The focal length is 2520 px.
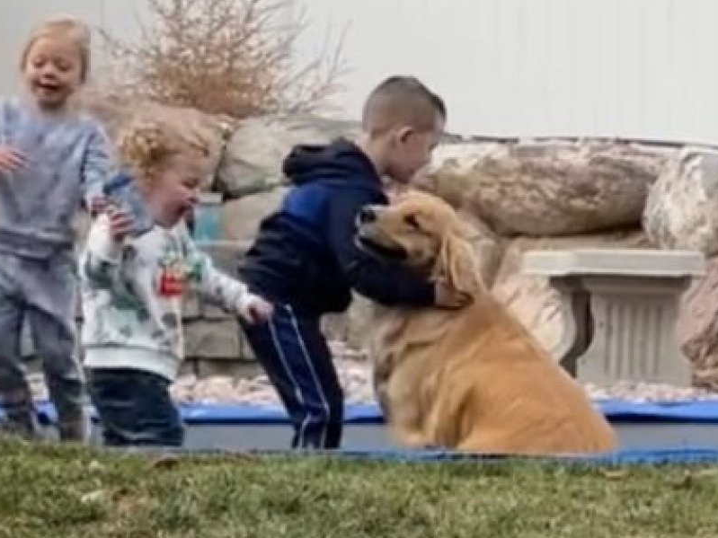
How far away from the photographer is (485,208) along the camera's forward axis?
538 inches

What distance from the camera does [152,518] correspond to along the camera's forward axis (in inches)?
196

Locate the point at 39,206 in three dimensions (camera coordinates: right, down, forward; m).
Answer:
(-0.88, -0.17, 6.95)

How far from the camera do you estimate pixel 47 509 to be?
198 inches

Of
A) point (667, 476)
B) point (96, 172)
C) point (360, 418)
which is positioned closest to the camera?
point (667, 476)

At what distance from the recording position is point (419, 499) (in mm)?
5135

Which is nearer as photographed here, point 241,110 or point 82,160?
point 82,160

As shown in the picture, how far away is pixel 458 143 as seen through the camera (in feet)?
47.8

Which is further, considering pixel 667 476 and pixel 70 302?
pixel 70 302

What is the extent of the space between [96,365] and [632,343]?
14.3 ft

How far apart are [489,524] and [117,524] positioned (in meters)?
0.73

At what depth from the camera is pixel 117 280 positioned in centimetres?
671

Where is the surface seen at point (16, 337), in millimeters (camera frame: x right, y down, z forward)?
(-958, 191, 7064)

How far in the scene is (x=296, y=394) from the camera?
23.1 feet

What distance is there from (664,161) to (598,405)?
17.2 ft

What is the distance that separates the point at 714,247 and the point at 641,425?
4.81 meters

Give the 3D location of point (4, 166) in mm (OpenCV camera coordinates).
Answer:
(-958, -276, 6814)

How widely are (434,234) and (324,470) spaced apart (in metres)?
1.36

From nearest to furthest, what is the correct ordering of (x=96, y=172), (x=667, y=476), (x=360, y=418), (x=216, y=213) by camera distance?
(x=667, y=476) → (x=96, y=172) → (x=360, y=418) → (x=216, y=213)

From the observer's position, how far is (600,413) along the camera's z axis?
24.1 feet

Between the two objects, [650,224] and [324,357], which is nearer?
[324,357]

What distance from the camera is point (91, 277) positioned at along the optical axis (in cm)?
668

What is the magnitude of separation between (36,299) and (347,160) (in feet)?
3.10
